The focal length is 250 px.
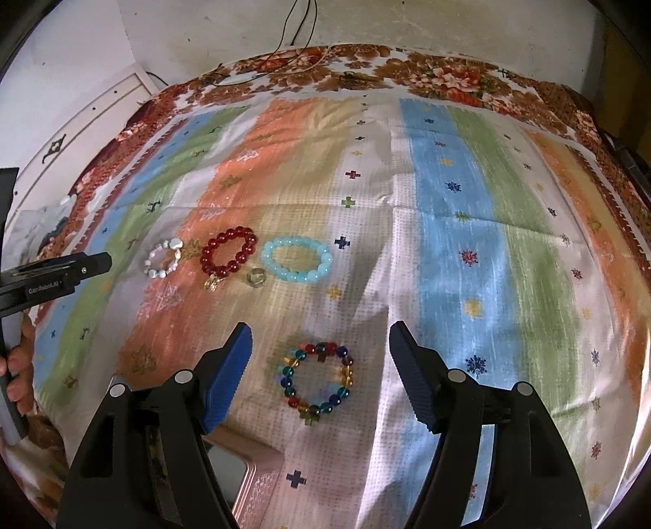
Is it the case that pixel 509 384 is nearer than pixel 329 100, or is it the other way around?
pixel 509 384

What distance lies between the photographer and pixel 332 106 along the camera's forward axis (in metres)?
0.472

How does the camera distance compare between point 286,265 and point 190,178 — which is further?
point 190,178

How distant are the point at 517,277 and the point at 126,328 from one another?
0.464 m

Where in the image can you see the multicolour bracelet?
(318, 379)

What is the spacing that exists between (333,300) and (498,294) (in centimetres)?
17.4

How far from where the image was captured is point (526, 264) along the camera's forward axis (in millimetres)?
226

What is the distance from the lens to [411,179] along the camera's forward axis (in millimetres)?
305

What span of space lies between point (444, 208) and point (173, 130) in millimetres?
740

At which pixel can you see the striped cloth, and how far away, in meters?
[448,228], 0.261 meters

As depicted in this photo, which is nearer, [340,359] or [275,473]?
[275,473]

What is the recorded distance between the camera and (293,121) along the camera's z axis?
446 millimetres

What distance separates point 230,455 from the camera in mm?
104

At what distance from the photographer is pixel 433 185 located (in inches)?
11.74

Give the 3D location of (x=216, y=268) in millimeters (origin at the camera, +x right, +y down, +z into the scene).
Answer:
(-123, 2, 265)

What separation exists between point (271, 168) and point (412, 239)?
9.45 inches

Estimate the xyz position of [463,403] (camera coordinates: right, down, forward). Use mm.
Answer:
(44, 43, 61)

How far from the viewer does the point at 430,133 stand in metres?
0.385

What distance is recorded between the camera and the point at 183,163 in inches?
16.67
